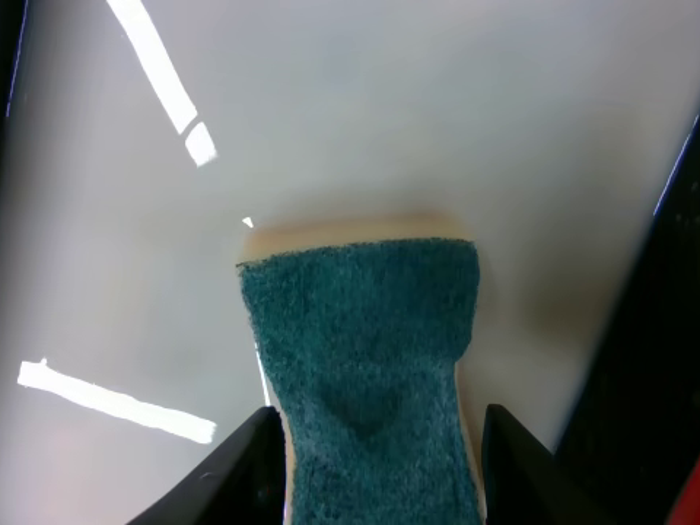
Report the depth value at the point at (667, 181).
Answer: around 4.9in
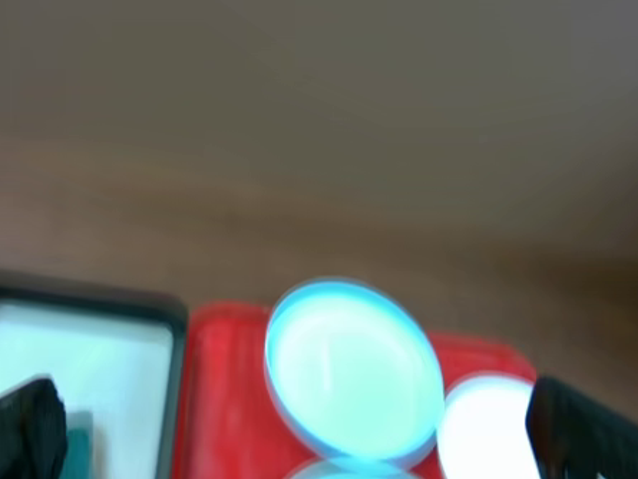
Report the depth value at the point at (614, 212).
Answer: around 31.8in
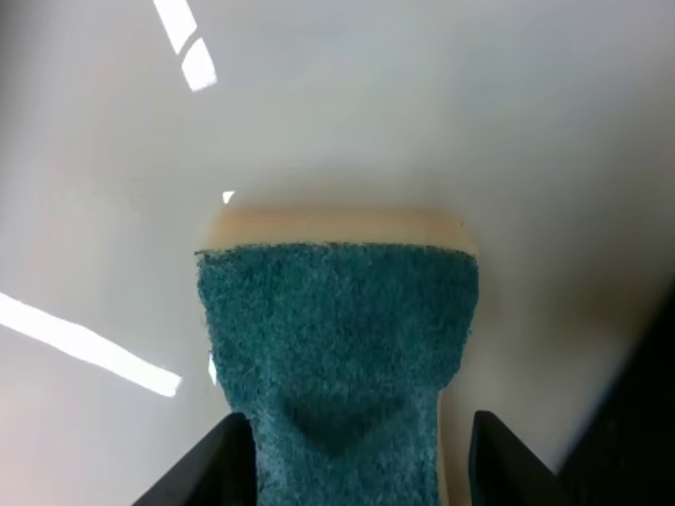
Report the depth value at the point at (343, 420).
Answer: around 4.3in
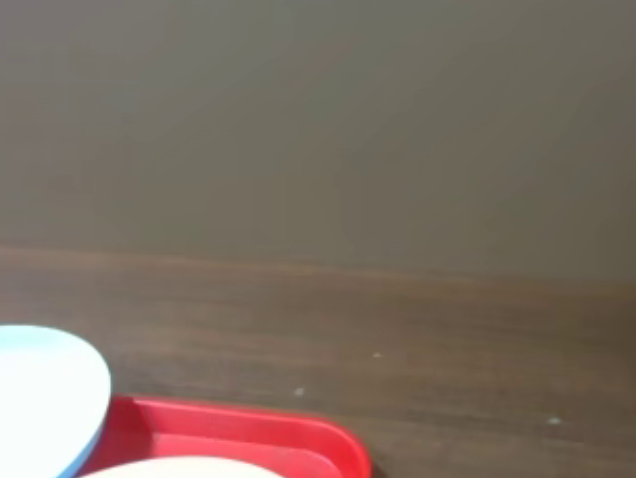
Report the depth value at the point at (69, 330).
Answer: around 21.7in
